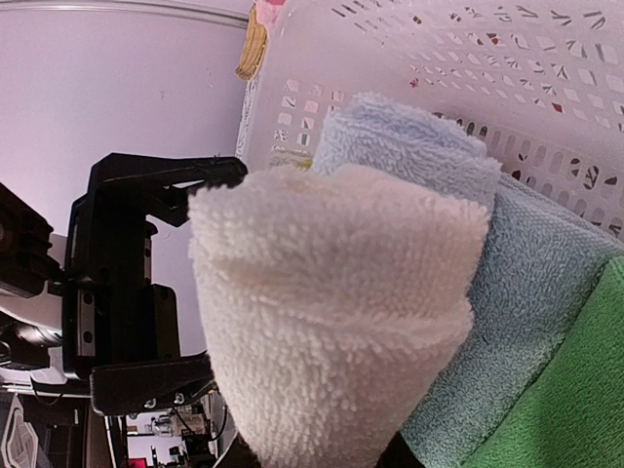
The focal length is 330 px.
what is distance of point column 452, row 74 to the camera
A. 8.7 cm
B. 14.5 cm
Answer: B. 14.5 cm
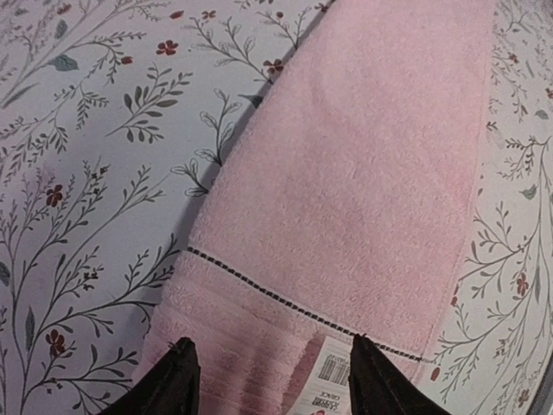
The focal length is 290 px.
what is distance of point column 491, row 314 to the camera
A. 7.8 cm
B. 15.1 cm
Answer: B. 15.1 cm
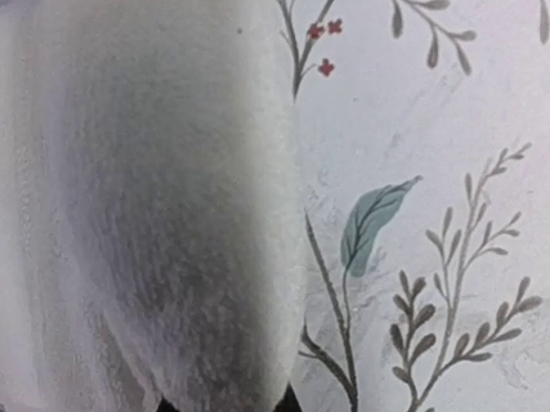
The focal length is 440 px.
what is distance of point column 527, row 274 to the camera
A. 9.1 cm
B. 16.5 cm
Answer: A. 9.1 cm
